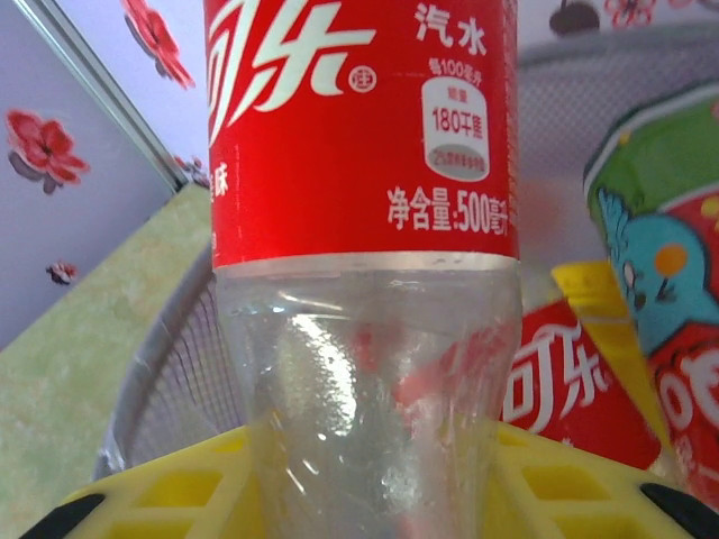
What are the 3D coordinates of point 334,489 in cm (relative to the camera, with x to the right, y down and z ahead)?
(-0.4, 3.2, 6.4)

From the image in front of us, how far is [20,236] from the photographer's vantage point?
62.3 cm

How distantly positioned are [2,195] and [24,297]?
15.5 centimetres

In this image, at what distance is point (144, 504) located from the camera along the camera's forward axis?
63 millimetres

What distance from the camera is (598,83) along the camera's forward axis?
162 mm

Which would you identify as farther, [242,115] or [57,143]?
[57,143]

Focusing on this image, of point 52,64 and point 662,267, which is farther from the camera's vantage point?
point 52,64

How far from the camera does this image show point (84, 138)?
2.122 feet

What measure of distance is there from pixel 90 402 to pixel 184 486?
20.23 inches

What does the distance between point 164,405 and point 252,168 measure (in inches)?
3.29

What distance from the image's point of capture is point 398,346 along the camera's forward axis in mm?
67

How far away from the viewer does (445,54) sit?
2.71 inches

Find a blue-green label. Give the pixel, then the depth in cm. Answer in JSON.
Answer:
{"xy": [663, 258], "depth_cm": 11.6}

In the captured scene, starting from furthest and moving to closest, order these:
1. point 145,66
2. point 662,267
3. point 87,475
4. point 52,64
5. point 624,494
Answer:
point 52,64
point 145,66
point 87,475
point 662,267
point 624,494

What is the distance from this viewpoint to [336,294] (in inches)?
2.64

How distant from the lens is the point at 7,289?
63.1cm

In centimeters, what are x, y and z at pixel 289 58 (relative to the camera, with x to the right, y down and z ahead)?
(-1.1, -3.2, 6.7)

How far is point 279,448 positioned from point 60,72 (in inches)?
28.86

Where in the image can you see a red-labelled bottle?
(562, 383)
